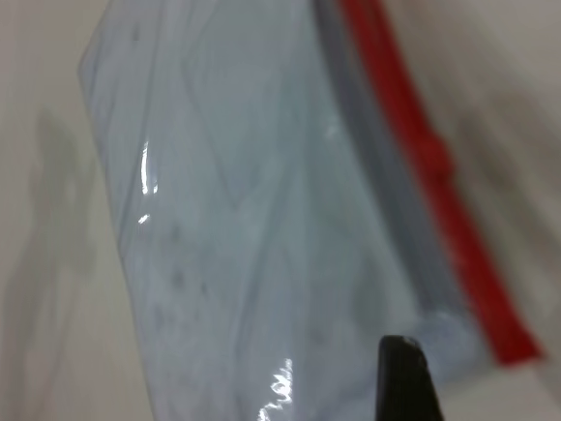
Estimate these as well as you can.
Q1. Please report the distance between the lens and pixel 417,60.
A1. 15.9 cm.

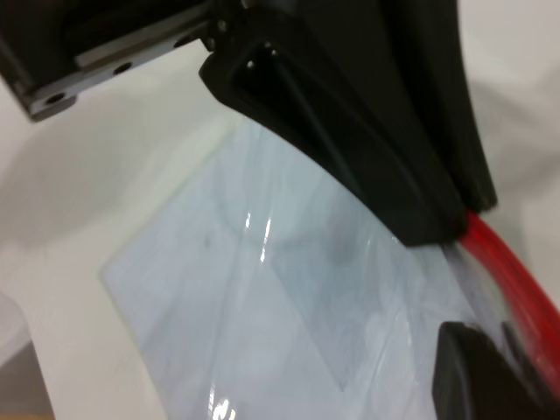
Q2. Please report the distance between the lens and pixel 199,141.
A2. 34.2 cm.

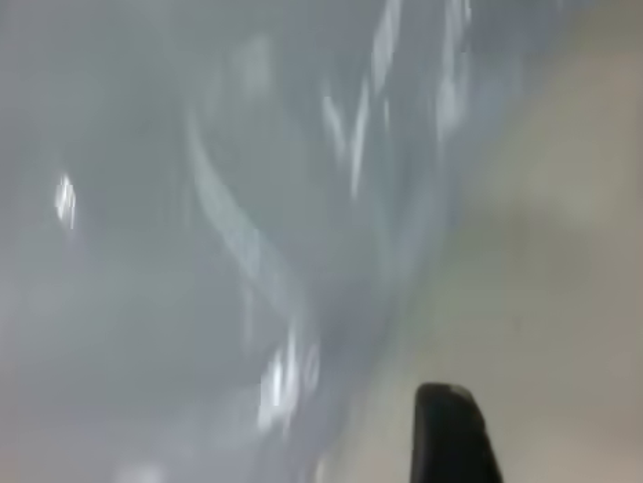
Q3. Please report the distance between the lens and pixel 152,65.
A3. 15.7 cm.

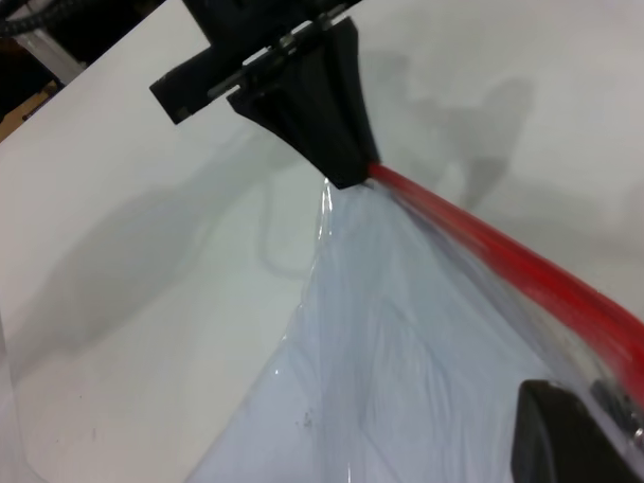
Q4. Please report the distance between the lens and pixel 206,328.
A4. 39.9 cm.

